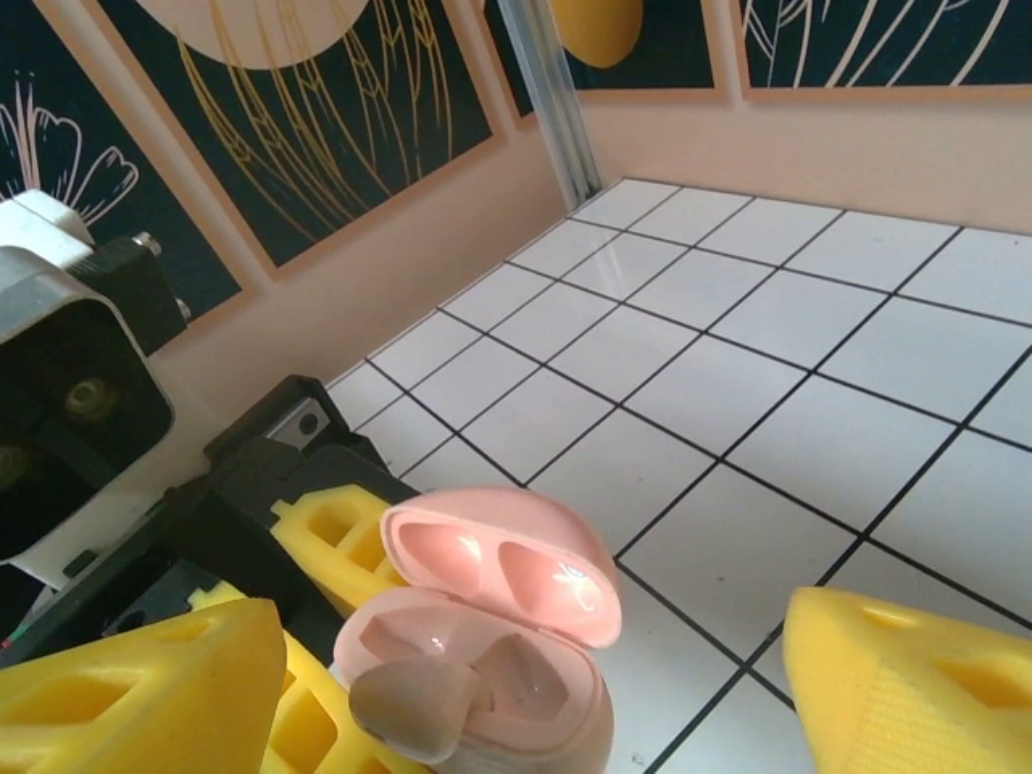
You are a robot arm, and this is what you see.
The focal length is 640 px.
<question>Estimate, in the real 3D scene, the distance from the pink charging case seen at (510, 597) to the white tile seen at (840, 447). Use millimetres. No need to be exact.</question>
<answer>356</answer>
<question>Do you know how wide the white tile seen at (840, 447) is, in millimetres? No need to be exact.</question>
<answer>91</answer>
